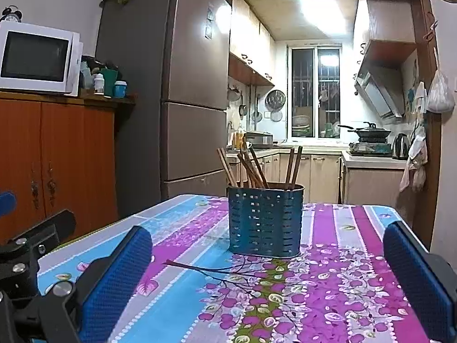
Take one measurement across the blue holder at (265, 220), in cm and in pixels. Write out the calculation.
Actual size ≈ 14.2 cm
Edges: (229, 223), (301, 221)
Size in the image = √((301 − 229)² + (223 − 221)²) = 72 px
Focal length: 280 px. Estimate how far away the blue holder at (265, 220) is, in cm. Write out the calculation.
Depth = focal length × actual size ÷ size in the image = 280 × 14.2 ÷ 72 = 55.2 cm
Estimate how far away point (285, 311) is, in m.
0.348
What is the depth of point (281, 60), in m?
3.926
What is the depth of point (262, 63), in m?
3.259
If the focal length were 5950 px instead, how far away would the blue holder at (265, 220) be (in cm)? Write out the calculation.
Depth = focal length × actual size ÷ size in the image = 5950 × 14.2 ÷ 72 = 1173.5 cm
